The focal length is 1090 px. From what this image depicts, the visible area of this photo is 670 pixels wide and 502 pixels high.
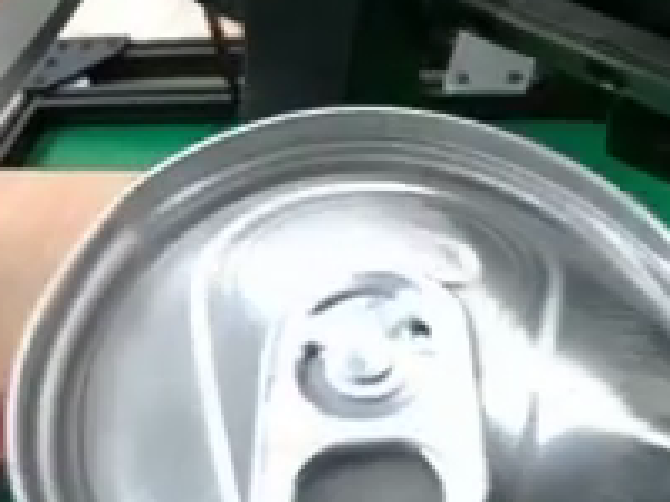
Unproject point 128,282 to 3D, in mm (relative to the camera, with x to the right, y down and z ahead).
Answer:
(-19, 3, 102)

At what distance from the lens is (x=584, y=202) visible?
106 mm

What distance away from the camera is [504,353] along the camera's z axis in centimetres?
9.6

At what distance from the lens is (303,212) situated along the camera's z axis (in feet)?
0.345

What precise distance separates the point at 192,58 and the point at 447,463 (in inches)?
26.85

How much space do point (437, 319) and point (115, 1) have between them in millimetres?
785

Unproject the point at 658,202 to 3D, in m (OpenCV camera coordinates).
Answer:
(0.167, -0.024, 0.570)

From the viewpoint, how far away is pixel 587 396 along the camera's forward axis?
95 millimetres

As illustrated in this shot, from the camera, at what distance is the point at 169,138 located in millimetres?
697

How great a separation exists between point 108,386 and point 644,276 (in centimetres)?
5.0

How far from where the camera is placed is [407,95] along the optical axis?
0.524 feet

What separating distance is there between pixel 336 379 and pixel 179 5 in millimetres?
753

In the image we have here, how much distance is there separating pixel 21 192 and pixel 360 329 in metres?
0.550

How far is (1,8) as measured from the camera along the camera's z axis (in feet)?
8.872

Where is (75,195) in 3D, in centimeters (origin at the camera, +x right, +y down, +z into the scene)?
(-14.4, -3.0, 60.1)

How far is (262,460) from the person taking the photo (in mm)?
89

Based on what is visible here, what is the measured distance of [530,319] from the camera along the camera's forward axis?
0.099 m

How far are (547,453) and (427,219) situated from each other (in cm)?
2.6
